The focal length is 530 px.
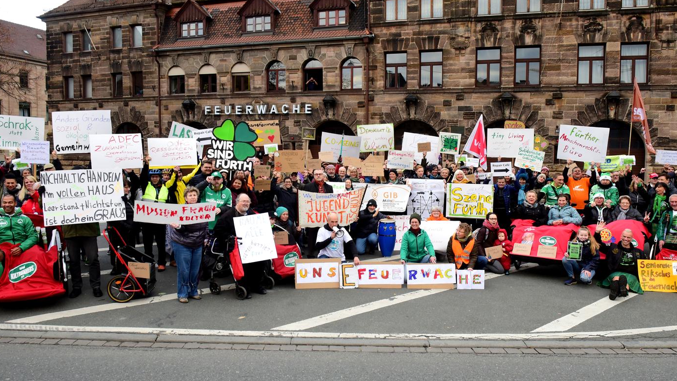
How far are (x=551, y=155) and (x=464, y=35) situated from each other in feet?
21.0

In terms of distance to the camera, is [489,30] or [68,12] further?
[68,12]

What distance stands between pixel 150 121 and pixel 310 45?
30.8 ft

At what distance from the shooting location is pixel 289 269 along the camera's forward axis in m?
9.12

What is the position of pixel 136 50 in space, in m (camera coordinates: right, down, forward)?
(-10.60, -7.34, 27.88)

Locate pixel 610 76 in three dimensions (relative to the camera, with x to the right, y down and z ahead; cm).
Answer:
(1135, -474, 2202)

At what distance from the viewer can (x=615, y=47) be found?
2193cm

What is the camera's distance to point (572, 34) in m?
22.2

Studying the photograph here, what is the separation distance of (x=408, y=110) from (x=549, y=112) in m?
6.03

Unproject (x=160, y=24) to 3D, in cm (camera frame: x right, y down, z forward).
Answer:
(-933, -868, 2785)

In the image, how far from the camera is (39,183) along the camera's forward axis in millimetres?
8301

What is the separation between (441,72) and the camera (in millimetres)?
23749

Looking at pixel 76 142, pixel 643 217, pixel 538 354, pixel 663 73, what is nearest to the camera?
pixel 538 354

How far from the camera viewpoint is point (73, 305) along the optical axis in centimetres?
796

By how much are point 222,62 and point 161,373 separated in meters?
22.9

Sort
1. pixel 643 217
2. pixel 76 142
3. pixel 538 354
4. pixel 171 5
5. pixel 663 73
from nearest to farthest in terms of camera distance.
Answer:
pixel 538 354 < pixel 643 217 < pixel 76 142 < pixel 663 73 < pixel 171 5

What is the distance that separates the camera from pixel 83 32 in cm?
2906

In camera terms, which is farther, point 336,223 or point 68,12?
point 68,12

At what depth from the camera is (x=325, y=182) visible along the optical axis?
1171cm

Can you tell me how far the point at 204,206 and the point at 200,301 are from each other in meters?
1.48

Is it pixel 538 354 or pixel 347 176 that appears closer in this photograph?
pixel 538 354

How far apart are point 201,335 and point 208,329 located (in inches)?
8.5

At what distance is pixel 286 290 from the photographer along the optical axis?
880 centimetres
